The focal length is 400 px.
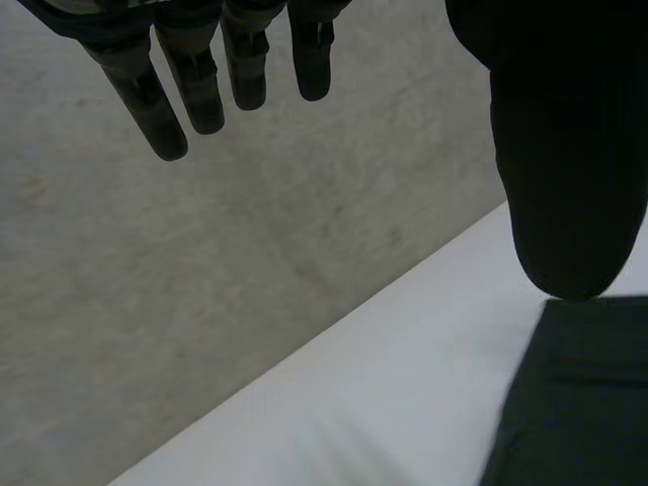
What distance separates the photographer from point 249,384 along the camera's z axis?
0.642 meters

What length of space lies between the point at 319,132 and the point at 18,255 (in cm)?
48.2

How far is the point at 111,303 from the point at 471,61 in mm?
796

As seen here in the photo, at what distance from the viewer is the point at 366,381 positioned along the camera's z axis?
508mm

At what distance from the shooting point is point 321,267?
69.1 cm

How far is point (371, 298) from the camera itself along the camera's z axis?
71.3 cm

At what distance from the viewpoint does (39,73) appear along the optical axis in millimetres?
541

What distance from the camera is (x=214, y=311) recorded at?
2.056 ft

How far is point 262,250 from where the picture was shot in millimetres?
654

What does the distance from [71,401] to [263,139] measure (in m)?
0.482

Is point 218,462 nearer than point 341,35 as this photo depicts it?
Yes

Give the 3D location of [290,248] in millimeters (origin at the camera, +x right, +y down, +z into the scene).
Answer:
(-59, 4, 671)

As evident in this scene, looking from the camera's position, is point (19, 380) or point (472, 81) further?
point (472, 81)

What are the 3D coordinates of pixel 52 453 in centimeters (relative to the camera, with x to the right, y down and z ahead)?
(-38.0, 28.9, 54.9)

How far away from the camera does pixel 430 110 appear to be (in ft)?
2.525

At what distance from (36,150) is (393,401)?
57.2 cm

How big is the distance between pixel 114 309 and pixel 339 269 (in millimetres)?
359

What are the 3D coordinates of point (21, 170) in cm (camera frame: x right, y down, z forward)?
(-41.1, -10.3, 53.4)

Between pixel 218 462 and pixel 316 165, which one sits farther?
pixel 316 165

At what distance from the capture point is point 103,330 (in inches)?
22.47

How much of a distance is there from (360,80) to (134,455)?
71.5cm
